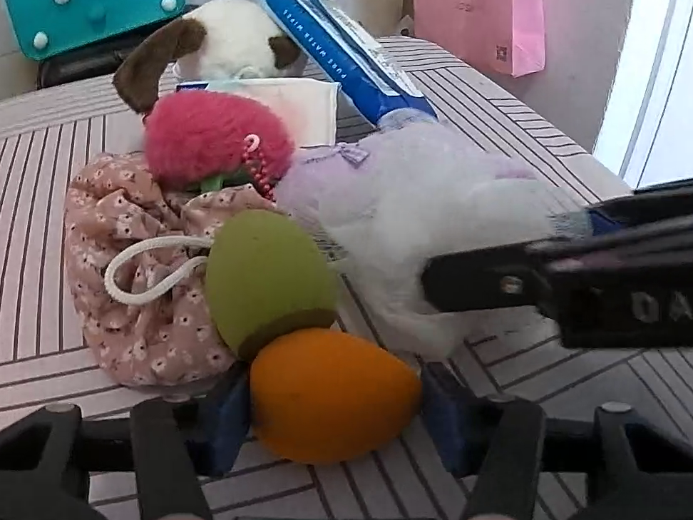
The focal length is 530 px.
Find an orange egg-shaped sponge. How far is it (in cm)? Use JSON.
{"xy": [331, 397], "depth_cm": 13.3}
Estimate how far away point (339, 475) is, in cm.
15.0
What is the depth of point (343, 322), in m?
0.195
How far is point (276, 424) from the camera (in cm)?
13.6
